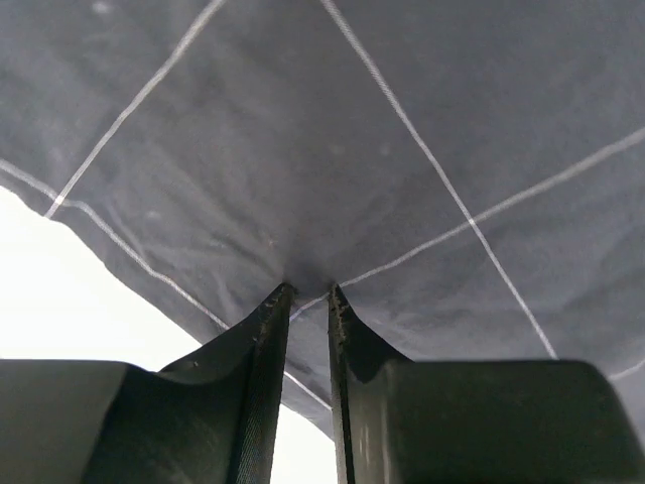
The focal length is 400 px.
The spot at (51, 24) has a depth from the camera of 10.0 centimetres.
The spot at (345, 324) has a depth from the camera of 10.3 centimetres.
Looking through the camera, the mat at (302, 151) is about 11.7 centimetres away.
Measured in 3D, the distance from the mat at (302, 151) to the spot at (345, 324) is 5.2 centimetres.
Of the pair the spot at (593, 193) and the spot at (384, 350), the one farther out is the spot at (593, 193).
